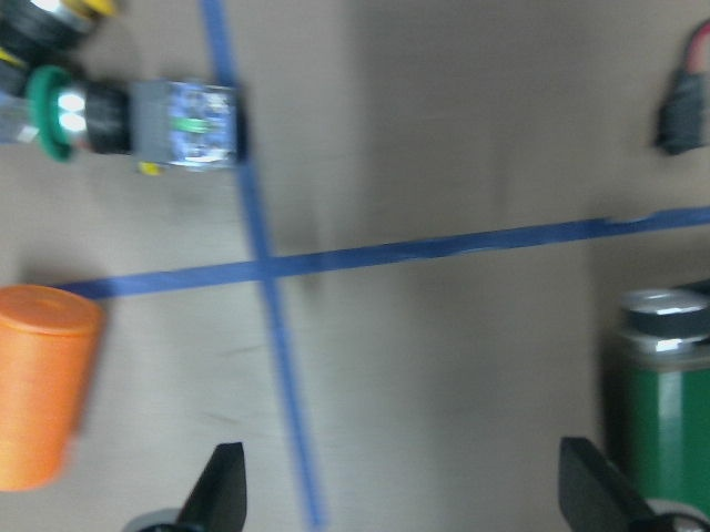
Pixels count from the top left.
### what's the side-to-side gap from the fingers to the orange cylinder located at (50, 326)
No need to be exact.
Left 144 mm

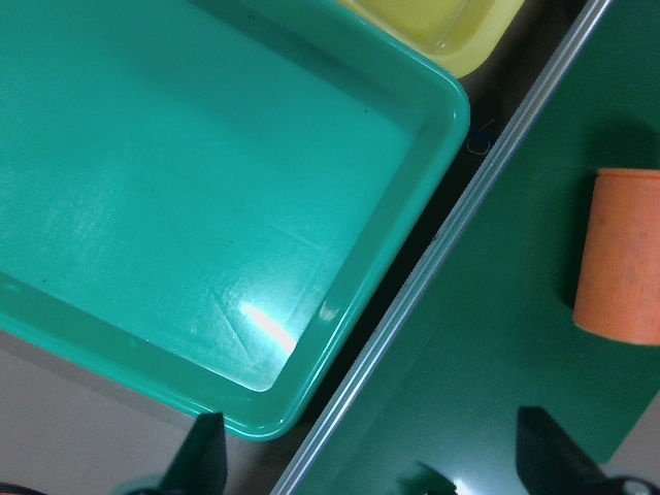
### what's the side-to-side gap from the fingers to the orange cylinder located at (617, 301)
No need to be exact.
Right 124 mm

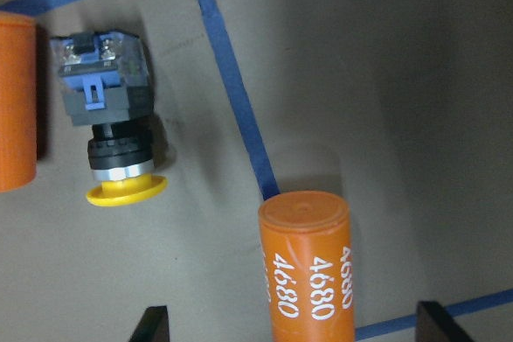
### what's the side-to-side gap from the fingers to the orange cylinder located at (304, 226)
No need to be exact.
Right 9 mm

